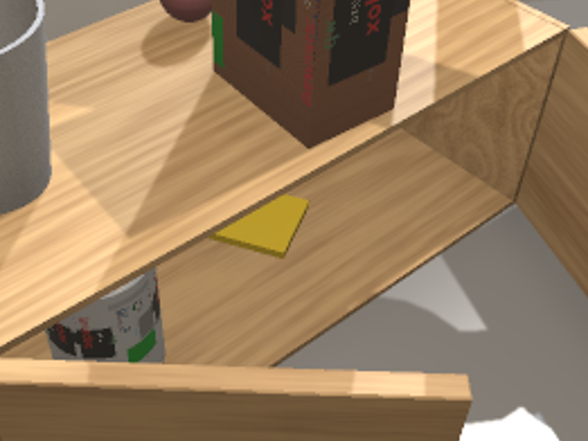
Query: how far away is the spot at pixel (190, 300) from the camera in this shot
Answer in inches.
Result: roughly 24.3in
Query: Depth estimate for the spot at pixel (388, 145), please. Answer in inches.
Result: roughly 29.8in
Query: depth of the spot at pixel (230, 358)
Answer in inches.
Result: roughly 22.9in
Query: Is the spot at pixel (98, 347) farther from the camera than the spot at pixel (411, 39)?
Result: nope
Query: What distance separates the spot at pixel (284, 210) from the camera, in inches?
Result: roughly 26.8in
